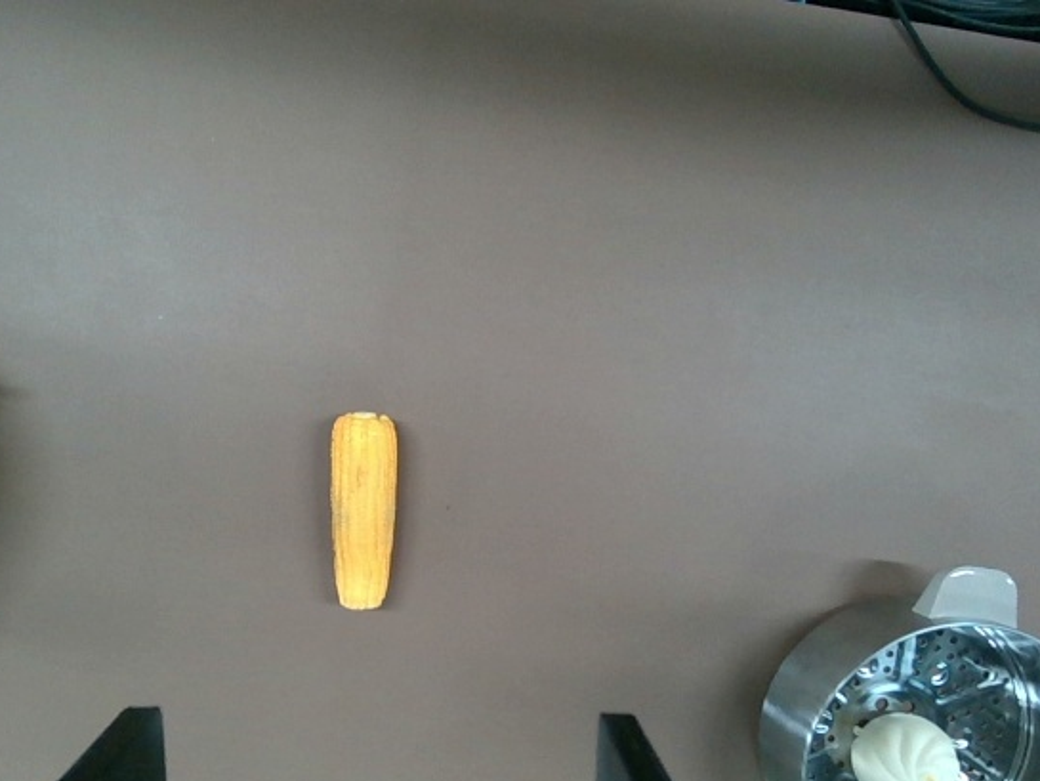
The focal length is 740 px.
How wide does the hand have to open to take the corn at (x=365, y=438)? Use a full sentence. To grasp the corn at (x=365, y=438), the gripper must open about 4.7 centimeters.
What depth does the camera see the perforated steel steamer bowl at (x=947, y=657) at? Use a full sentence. From the lens, the perforated steel steamer bowl at (x=947, y=657) is about 62.0 centimeters away.
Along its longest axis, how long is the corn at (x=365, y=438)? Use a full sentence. The longest measurement of the corn at (x=365, y=438) is around 15.3 centimeters.
